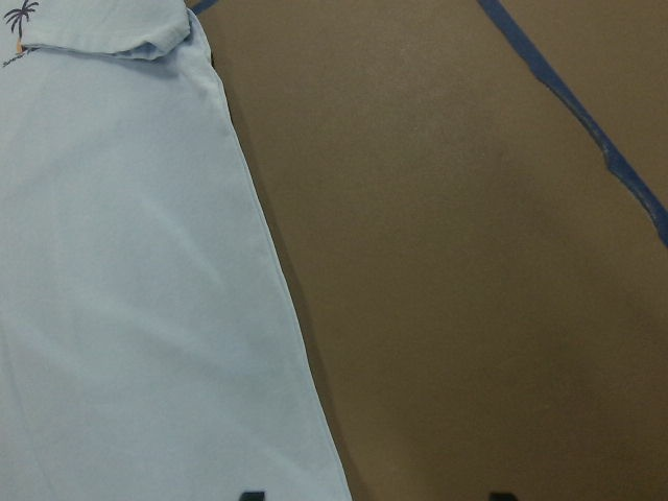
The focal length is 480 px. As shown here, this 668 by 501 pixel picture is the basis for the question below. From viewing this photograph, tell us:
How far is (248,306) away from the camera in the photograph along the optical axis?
272 millimetres

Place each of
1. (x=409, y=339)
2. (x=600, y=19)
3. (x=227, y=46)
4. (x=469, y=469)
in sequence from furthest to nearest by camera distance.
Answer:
(x=227, y=46)
(x=600, y=19)
(x=409, y=339)
(x=469, y=469)

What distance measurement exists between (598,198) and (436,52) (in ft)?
0.413

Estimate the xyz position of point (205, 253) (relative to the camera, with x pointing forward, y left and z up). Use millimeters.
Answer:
(291, 78, -3)

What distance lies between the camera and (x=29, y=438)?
0.946ft

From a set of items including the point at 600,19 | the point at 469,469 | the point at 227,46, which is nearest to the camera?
the point at 469,469

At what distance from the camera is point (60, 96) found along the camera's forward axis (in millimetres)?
371

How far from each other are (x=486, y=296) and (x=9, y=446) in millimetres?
293

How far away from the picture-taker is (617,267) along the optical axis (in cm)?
22.5

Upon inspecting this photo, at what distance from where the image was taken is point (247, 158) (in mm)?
305

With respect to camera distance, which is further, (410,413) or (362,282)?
(362,282)

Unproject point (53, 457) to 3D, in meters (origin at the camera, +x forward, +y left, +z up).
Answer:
(0.280, 0.164, -0.122)

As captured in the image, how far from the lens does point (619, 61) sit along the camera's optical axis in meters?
0.253

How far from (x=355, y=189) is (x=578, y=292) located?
0.127 m

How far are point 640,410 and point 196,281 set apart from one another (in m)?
0.233

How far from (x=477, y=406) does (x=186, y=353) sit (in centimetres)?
16.0

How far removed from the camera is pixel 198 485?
25.0cm

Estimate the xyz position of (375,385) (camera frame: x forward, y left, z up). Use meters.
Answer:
(0.241, -0.020, -0.068)

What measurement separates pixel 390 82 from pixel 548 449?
0.698ft

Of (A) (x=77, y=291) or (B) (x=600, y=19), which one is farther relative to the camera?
(A) (x=77, y=291)

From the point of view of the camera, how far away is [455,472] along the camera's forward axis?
0.719 feet

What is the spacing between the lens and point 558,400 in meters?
0.216
